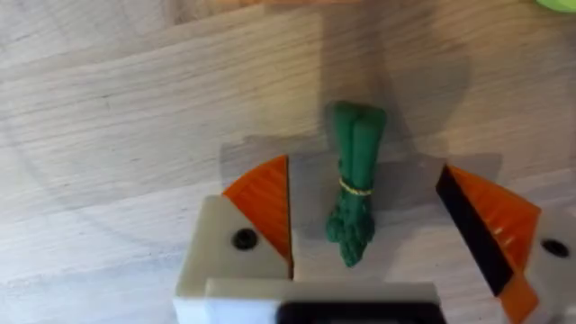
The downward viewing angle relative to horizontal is 64 degrees.
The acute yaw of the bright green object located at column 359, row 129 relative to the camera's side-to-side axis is 89 degrees.
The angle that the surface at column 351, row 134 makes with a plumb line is 44 degrees.
